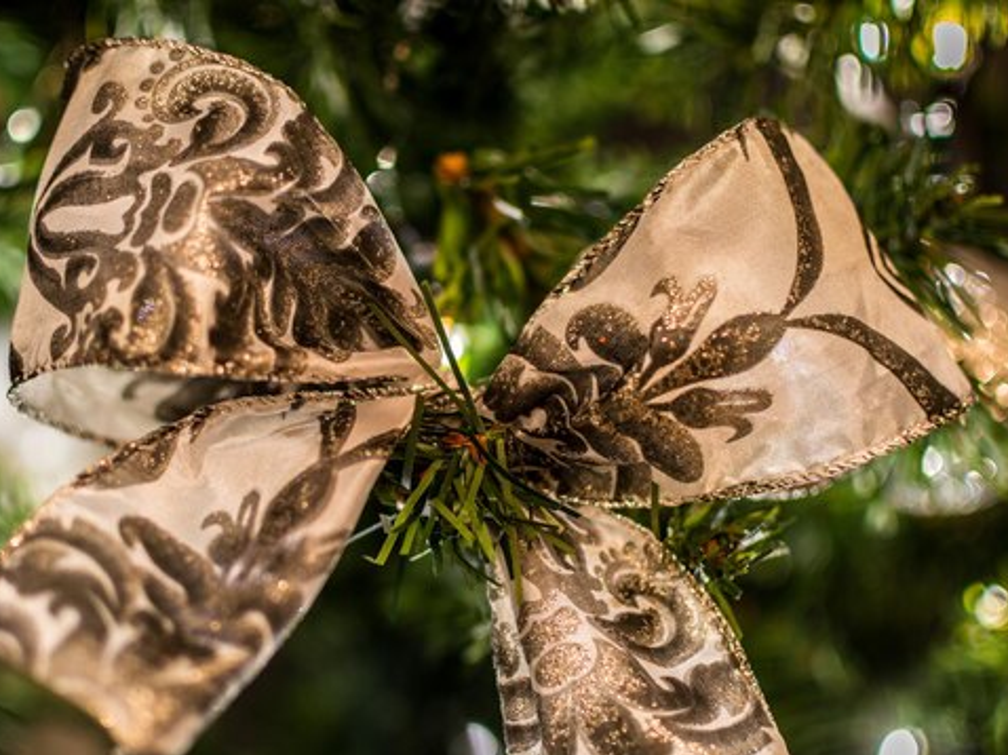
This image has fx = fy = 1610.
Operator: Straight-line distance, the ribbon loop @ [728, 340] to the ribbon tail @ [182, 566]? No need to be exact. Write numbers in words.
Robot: five inches
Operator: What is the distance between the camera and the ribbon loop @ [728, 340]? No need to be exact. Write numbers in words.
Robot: fourteen inches
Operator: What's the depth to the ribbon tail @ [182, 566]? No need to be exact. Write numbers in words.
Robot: thirteen inches
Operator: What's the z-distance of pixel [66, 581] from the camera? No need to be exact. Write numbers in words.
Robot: thirteen inches
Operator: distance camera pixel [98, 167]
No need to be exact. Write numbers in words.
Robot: fourteen inches
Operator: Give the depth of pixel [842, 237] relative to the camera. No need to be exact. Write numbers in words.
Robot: fourteen inches
